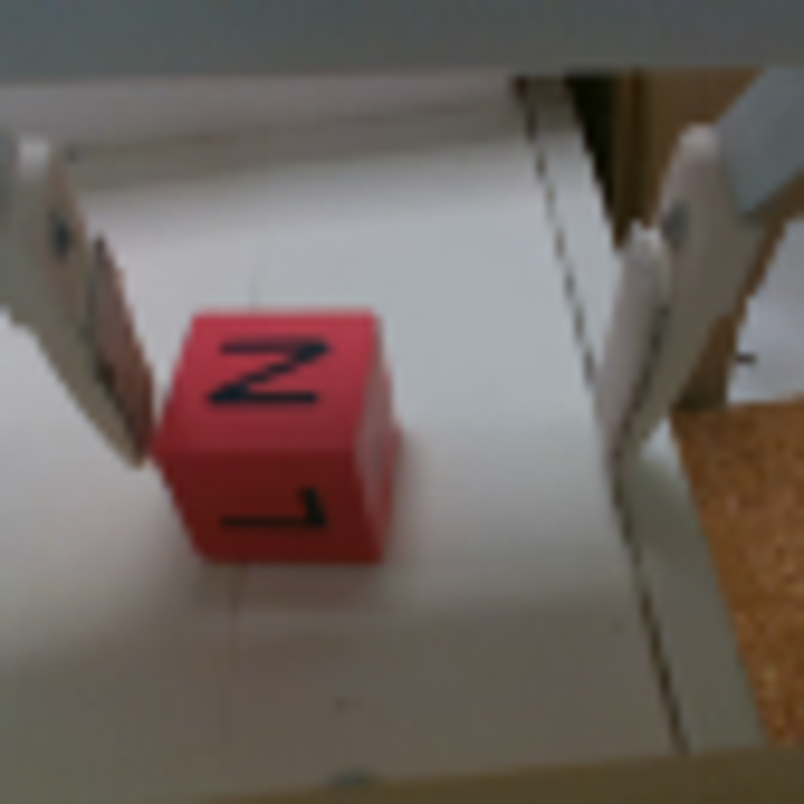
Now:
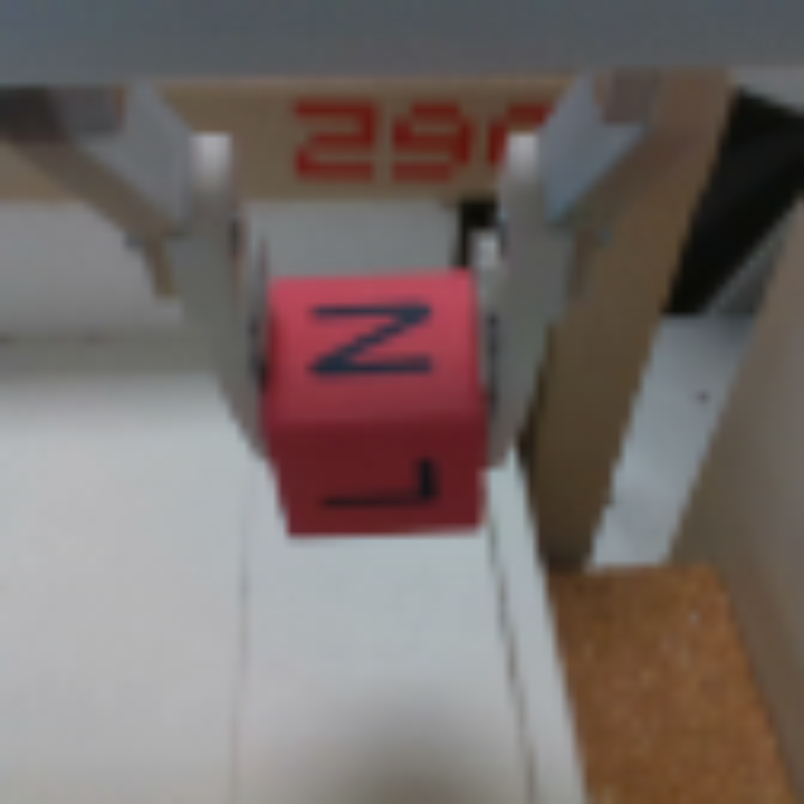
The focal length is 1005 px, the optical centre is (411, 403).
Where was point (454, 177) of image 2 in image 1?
out of view
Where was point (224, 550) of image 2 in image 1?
hidden
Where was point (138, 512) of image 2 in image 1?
hidden
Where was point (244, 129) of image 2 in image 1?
out of view
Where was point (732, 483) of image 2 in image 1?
out of view
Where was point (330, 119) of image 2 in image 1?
out of view
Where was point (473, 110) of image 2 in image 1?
out of view
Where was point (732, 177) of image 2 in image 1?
out of view
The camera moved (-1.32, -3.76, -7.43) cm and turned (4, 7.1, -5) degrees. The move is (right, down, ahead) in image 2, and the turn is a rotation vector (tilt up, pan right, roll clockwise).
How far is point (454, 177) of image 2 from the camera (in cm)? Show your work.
Match in image 1: out of view, so can't triangulate
Estimated depth ≈ 30.4 cm
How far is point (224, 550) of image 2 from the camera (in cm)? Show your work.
Match in image 1: hidden, so can't triangulate
Estimated depth ≈ 29.2 cm
